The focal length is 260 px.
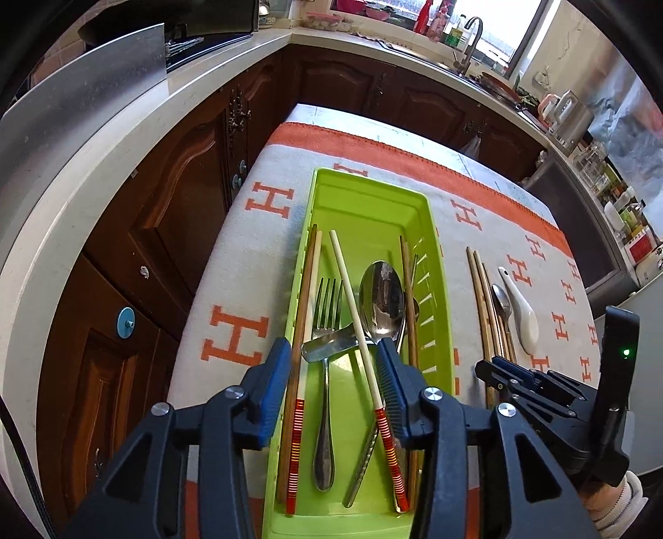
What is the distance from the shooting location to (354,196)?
25.0cm

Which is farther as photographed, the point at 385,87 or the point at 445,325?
the point at 385,87

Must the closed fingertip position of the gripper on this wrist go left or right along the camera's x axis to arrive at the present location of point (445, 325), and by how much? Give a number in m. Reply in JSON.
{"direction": "right", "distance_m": 0.087}

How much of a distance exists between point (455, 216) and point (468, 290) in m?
0.118

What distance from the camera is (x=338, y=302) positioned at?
213 millimetres

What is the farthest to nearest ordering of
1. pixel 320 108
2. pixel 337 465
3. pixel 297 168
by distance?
pixel 320 108
pixel 297 168
pixel 337 465

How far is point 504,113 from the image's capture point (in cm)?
63.5

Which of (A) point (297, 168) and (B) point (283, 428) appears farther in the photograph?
(A) point (297, 168)

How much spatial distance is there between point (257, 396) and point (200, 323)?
131 millimetres

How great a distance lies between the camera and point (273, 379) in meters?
0.089

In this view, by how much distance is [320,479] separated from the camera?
0.141 metres

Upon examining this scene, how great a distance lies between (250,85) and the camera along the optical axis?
441 millimetres

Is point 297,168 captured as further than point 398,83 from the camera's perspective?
No

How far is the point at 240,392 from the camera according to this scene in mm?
77

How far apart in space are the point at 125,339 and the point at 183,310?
0.577ft

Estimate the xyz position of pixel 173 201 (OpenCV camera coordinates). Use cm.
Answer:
(-22.3, -11.4, 30.1)

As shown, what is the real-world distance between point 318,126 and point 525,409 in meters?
0.445

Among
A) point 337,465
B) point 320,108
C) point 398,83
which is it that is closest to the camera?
point 337,465

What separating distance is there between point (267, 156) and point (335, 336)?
246 mm

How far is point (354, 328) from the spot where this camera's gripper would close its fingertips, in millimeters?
54

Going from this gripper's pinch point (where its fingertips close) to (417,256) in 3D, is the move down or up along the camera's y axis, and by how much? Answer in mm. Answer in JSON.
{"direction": "up", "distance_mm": 59}

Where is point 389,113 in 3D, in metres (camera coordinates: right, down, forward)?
(0.212, -0.596, 0.750)

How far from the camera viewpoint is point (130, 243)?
217mm

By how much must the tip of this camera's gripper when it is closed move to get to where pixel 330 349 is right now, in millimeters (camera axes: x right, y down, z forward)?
(0, 10, 34)

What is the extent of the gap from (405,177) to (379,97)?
1.991ft

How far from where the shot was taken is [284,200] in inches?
10.26

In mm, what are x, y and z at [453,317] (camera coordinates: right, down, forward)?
(126, 37, 235)
